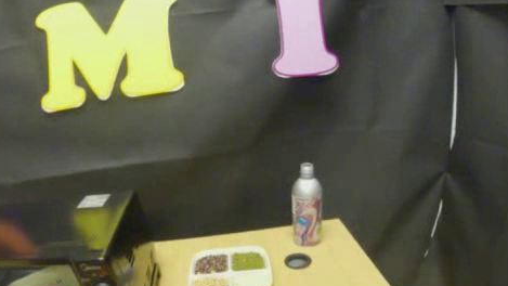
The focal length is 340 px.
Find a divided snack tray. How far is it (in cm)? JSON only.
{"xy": [228, 270], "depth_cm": 63.2}
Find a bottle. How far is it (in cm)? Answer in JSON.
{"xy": [304, 186], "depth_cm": 68.0}
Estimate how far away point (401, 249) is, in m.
1.018
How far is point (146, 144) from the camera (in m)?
0.777
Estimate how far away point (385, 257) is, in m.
1.015
